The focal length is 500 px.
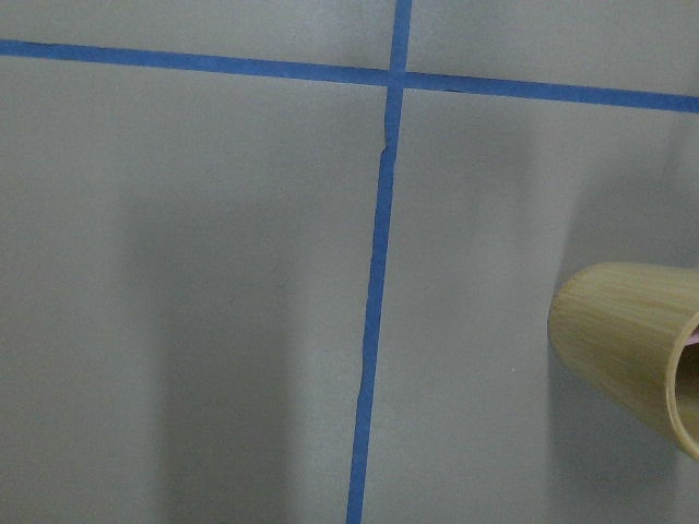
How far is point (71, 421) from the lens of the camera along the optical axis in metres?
0.338

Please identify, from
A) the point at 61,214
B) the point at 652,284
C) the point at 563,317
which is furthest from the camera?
the point at 61,214

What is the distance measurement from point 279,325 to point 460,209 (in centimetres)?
14.0

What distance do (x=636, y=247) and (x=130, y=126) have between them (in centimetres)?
33.3

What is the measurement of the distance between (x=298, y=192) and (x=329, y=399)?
0.449ft

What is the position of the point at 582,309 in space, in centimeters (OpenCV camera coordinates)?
(13.0, 2.8, 28.3)

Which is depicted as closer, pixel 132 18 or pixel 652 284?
pixel 652 284

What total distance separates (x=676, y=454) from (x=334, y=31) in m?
0.354

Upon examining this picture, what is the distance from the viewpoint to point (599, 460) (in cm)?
33.3

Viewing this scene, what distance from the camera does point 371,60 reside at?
0.318 metres

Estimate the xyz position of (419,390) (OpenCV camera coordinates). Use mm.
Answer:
(45, 86, 333)

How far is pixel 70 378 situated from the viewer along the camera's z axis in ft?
1.102

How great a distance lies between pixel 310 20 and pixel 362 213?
0.125 metres

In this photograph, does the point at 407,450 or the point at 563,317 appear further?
the point at 407,450

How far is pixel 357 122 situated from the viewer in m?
0.321

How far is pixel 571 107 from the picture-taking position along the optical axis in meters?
0.318

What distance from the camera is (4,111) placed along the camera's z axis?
324mm

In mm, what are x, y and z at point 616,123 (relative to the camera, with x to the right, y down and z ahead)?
(167, -86, 318)

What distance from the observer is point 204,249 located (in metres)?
0.328

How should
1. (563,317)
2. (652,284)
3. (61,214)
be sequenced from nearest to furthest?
(652,284) < (563,317) < (61,214)

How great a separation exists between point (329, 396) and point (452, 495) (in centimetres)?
10.6

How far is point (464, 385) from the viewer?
13.06 inches
